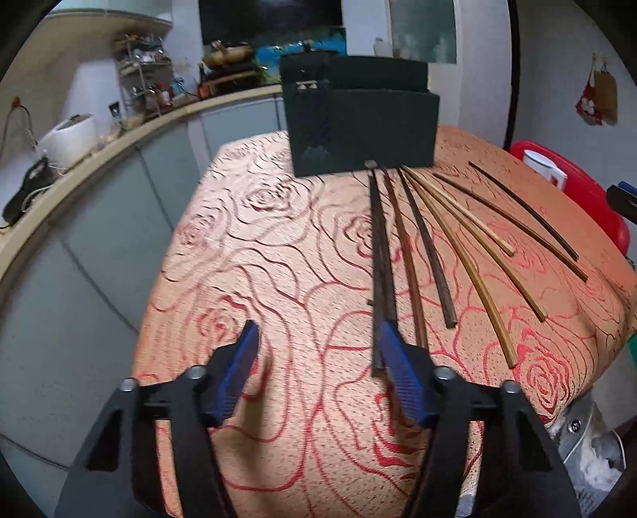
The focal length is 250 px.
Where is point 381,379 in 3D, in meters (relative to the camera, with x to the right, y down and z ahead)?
(0.036, 0.065, 0.125)

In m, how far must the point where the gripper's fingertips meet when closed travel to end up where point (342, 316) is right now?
0.032

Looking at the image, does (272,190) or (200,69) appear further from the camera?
(200,69)

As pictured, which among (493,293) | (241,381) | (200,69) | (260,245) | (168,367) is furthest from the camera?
(200,69)

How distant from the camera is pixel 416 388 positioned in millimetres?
71

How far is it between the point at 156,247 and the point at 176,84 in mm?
1164

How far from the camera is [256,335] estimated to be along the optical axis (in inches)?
4.57

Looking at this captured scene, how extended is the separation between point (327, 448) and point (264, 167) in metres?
0.367

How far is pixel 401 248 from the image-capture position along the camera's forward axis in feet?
0.657

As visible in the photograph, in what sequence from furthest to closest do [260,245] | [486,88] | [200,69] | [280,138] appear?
[200,69], [486,88], [280,138], [260,245]

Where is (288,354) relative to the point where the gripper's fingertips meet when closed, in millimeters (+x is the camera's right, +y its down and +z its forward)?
(-18, 19, 11)

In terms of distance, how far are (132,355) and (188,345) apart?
0.569 m

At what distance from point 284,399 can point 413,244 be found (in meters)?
0.160

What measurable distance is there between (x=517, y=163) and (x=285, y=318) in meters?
0.562

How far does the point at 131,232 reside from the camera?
570 millimetres

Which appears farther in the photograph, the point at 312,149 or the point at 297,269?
the point at 312,149

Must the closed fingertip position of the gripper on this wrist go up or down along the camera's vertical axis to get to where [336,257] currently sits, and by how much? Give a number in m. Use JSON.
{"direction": "up", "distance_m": 0.041}

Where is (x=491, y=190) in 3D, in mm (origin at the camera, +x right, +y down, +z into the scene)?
(245, -104, 272)

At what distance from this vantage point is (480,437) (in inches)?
3.43

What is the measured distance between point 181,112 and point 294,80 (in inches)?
38.71

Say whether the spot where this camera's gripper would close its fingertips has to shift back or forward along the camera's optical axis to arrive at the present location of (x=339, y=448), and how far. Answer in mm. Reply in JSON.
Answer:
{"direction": "back", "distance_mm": 32}

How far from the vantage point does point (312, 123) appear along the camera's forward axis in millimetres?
265

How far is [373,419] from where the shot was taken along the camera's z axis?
4.26 inches

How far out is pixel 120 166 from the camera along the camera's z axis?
0.497 m

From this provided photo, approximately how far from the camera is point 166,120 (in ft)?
2.351

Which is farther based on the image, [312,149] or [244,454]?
[312,149]

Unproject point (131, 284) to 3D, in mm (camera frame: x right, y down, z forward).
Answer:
(-527, 56, 549)
